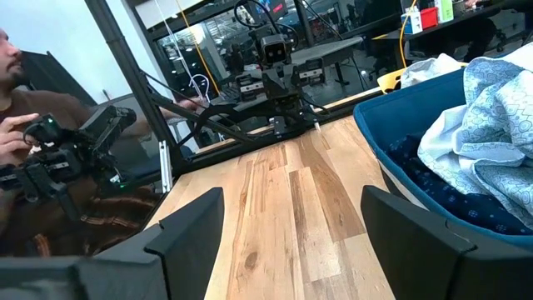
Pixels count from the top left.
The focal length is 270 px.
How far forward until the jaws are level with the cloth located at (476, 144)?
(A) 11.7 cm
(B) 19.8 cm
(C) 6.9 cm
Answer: A
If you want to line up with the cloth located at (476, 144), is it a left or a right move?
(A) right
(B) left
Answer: A
